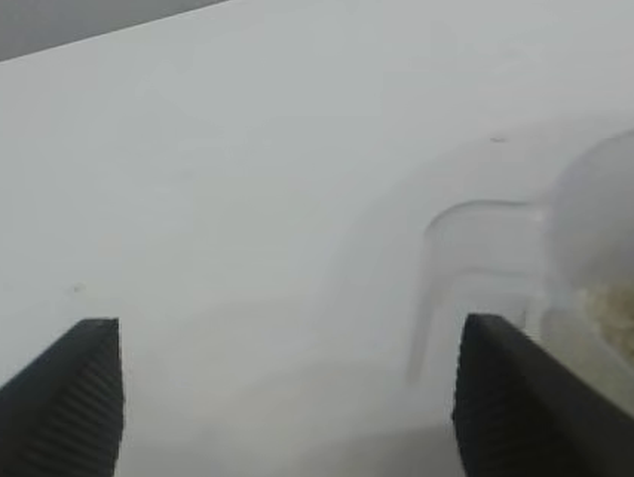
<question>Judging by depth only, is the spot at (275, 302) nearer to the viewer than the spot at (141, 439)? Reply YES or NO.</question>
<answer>NO</answer>
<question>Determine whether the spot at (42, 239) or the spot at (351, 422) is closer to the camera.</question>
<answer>the spot at (351, 422)</answer>
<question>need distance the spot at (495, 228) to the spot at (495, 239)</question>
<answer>0.5 centimetres</answer>
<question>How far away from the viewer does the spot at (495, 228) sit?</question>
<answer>23.2 centimetres</answer>
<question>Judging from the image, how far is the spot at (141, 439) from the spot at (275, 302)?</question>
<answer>5.1 centimetres</answer>
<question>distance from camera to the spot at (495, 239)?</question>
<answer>22.9 centimetres</answer>
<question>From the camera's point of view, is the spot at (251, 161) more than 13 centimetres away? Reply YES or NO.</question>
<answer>YES</answer>
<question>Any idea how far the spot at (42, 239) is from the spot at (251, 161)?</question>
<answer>7.2 centimetres</answer>
